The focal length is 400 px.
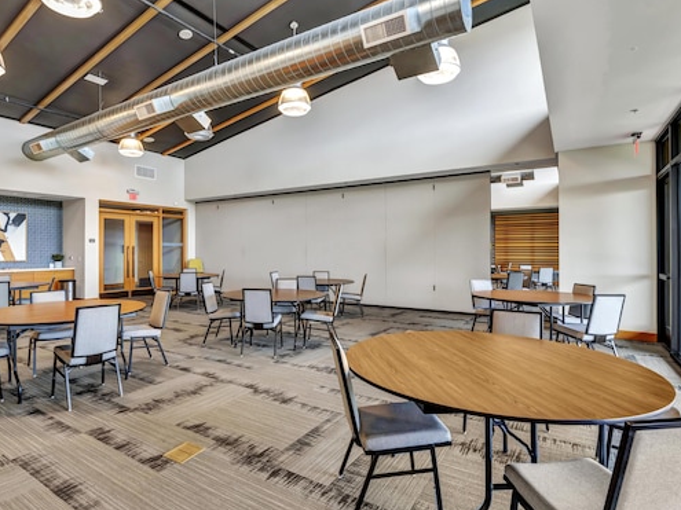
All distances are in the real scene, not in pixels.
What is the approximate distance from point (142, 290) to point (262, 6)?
8.20m

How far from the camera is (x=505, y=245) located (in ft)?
47.7

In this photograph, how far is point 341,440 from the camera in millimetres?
2846

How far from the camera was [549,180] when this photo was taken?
41.8 ft

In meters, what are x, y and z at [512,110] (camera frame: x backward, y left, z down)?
(-7.21, -2.90, -2.45)

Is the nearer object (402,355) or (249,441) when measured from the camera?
(402,355)

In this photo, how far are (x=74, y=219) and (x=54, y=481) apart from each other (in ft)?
29.1

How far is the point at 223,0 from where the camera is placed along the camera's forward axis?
5310 millimetres

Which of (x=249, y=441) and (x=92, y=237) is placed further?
(x=92, y=237)

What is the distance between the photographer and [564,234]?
6.61 meters

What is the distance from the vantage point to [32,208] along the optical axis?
29.9ft

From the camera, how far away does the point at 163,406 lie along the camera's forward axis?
132 inches

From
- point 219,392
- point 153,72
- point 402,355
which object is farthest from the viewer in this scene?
point 153,72

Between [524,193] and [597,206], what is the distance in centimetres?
705

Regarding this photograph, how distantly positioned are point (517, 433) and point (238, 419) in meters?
2.14

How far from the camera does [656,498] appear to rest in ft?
3.82

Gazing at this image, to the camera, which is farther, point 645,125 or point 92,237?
point 92,237

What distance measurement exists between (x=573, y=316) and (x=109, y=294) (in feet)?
33.3

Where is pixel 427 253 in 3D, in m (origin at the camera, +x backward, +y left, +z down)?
(-8.71, -1.81, -0.01)

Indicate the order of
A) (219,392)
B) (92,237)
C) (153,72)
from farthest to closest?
(92,237), (153,72), (219,392)

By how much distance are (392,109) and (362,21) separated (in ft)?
14.6

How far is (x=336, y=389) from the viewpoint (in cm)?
389

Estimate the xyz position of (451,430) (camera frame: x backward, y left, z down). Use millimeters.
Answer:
(-3076, -836, 1344)
